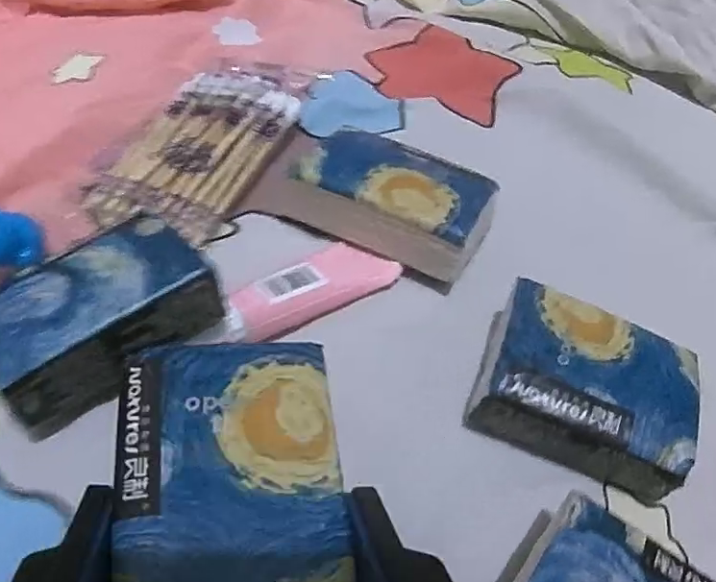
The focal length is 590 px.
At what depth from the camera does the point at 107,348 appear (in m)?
0.133

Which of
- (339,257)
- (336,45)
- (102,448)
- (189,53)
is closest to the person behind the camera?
(102,448)

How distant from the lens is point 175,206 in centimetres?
19.1

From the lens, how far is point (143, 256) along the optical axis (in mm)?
148

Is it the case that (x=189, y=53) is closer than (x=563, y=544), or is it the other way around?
(x=563, y=544)

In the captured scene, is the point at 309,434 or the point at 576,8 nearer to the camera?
the point at 309,434

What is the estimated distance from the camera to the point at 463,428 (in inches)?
6.16

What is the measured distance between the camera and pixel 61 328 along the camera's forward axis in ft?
0.427

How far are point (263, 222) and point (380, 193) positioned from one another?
4.5 centimetres

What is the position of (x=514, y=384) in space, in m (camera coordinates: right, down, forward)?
(0.040, 0.022, 0.143)

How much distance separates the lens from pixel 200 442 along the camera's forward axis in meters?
0.106

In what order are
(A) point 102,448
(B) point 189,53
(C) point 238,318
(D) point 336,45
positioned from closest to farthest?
(A) point 102,448 → (C) point 238,318 → (B) point 189,53 → (D) point 336,45

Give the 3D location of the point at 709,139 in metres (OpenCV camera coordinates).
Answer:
(0.218, -0.095, 0.305)

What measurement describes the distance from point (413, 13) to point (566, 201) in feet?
0.645

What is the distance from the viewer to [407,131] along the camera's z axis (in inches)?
10.07

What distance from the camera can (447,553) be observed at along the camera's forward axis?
132 mm

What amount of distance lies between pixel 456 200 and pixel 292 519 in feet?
0.387

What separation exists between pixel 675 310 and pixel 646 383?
0.067 m

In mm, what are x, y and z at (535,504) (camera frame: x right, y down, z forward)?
(48, 53, 142)

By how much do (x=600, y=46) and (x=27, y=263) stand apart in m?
0.370

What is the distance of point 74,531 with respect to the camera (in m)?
0.087

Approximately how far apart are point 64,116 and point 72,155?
0.111 ft

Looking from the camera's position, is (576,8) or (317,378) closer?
(317,378)
